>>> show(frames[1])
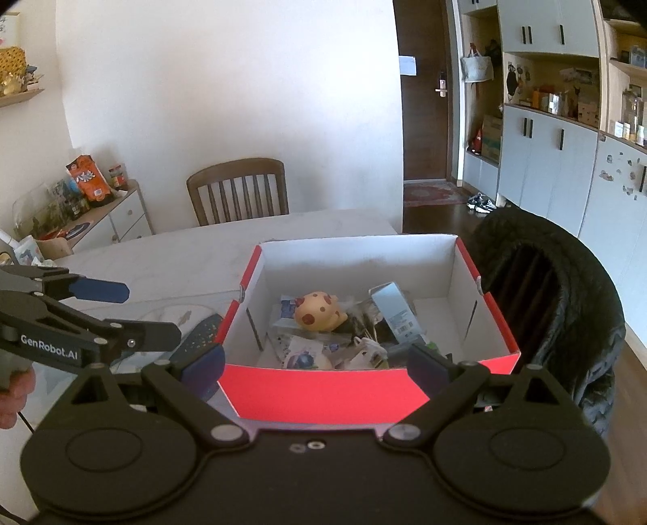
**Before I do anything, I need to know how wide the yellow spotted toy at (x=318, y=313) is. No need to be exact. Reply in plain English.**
Around 53 millimetres, I'd say.

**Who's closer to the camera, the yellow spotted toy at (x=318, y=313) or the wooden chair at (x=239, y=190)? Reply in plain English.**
The yellow spotted toy is in front.

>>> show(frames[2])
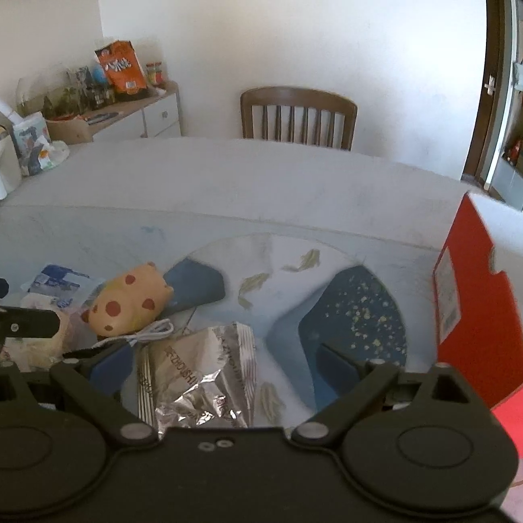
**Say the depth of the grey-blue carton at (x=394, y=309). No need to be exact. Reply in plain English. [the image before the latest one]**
It's roughly 335 millimetres from the lens.

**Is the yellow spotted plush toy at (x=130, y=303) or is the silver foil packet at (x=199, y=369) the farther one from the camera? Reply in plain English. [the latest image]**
That's the yellow spotted plush toy.

